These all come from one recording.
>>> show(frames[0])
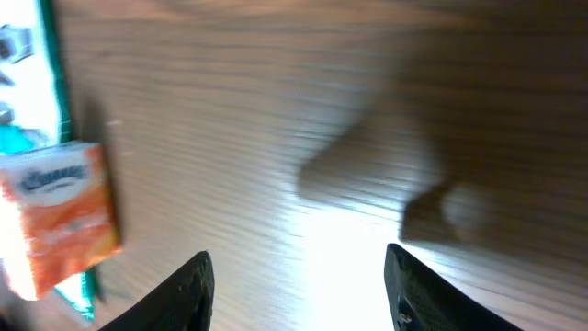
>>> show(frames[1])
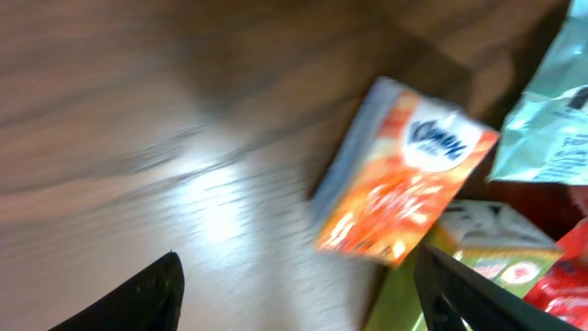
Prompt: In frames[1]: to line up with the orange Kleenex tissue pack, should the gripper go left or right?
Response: Right.

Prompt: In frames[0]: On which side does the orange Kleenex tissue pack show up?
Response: Left.

